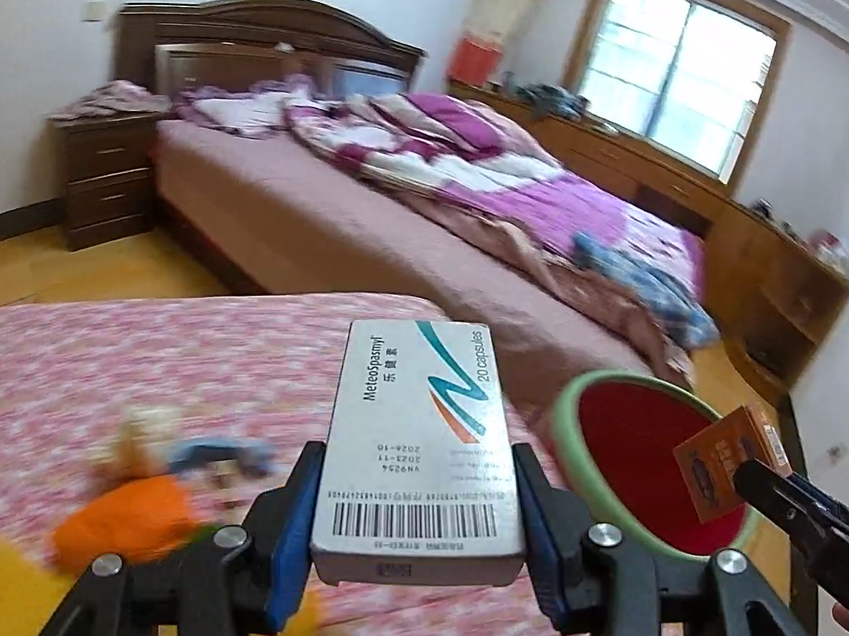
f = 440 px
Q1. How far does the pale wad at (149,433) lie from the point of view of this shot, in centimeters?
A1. It's 20.6 cm away.

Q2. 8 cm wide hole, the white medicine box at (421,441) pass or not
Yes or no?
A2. yes

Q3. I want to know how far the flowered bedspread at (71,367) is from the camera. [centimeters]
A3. Roughly 27.7 cm from the viewpoint.

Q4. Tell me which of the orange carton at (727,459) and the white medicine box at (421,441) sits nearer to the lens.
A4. It's the white medicine box.

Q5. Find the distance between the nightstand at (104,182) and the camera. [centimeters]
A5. It's about 128.8 cm away.

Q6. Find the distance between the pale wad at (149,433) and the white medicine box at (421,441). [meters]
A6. Roughly 0.184 m in a straight line.

